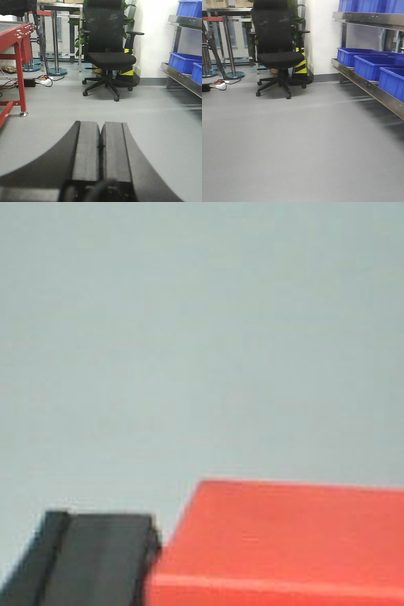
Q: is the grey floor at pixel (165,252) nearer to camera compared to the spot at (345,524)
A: no
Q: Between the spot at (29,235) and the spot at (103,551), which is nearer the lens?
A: Looks like the spot at (103,551).
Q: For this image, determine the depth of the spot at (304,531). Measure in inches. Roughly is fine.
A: It's about 5 inches away.
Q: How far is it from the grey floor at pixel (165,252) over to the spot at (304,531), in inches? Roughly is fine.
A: About 64 inches.
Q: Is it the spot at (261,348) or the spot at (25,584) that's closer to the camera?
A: The spot at (25,584) is closest.
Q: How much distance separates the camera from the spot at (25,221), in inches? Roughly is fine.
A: It's about 71 inches away.
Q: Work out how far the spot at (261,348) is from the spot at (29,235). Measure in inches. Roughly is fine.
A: They're about 19 inches apart.
